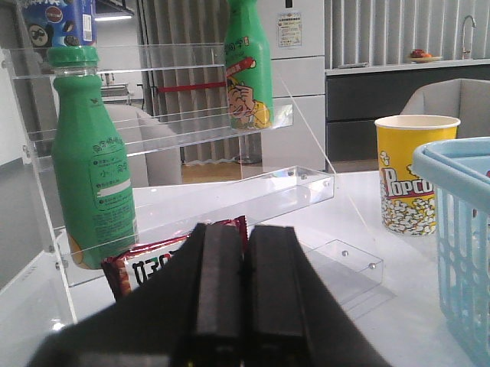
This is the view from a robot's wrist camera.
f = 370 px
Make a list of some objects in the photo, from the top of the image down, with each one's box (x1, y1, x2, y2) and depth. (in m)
- green bottle: [224, 0, 273, 128]; 0.493 m
- blue snack box: [19, 0, 96, 47]; 0.425 m
- green bottle: [48, 46, 136, 269]; 0.333 m
- beige chair: [401, 79, 490, 138]; 1.617 m
- yellow popcorn bucket: [374, 115, 460, 235]; 0.580 m
- light blue plastic basket: [413, 138, 490, 366]; 0.304 m
- red snack bag: [102, 216, 248, 300]; 0.321 m
- clear acrylic shelf: [302, 239, 384, 318]; 0.514 m

